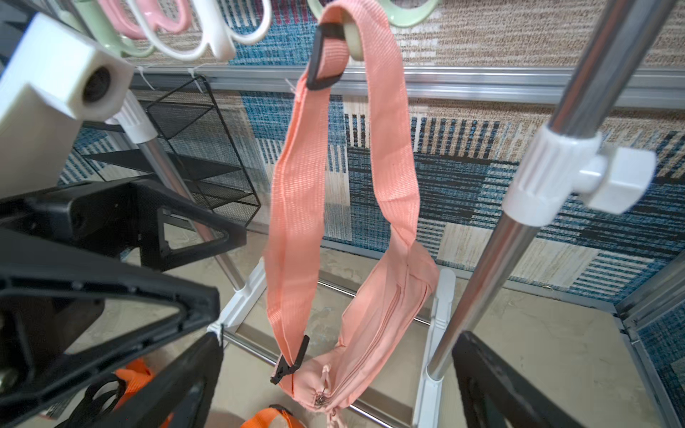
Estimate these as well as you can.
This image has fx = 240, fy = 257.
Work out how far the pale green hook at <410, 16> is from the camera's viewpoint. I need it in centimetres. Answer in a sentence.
The pale green hook at <410, 16> sits 31 cm from the camera.
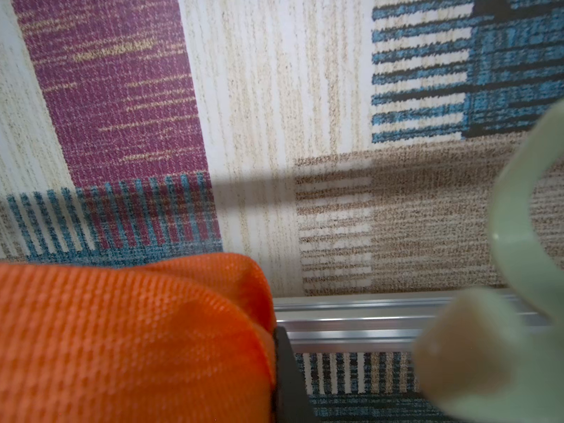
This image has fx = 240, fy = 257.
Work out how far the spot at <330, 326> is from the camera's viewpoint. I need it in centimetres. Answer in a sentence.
The spot at <330, 326> sits 20 cm from the camera.
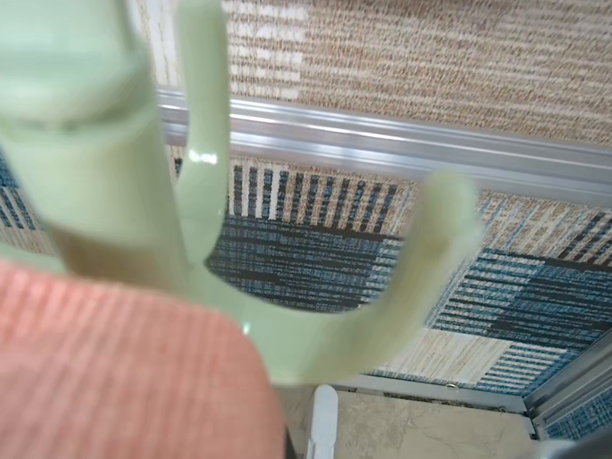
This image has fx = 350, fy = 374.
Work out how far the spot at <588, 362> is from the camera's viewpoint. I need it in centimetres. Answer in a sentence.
The spot at <588, 362> sits 50 cm from the camera.
